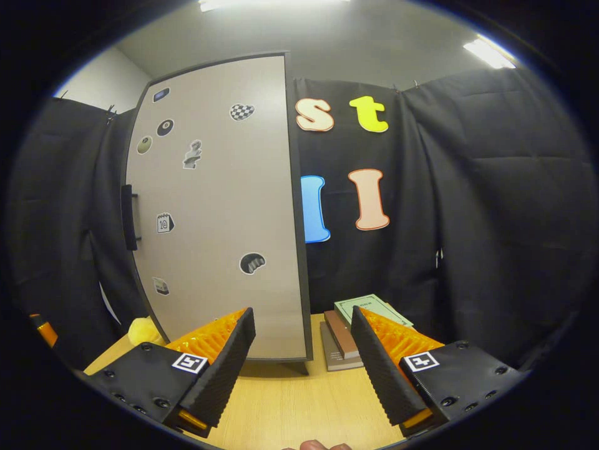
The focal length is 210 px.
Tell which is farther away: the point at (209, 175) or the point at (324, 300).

The point at (324, 300).

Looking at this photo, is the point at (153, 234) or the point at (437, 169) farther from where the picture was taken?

The point at (437, 169).

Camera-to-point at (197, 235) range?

Roughly 310 millimeters.

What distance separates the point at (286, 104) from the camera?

Roughly 304 millimeters.

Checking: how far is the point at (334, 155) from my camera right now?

Roughly 962 millimeters.

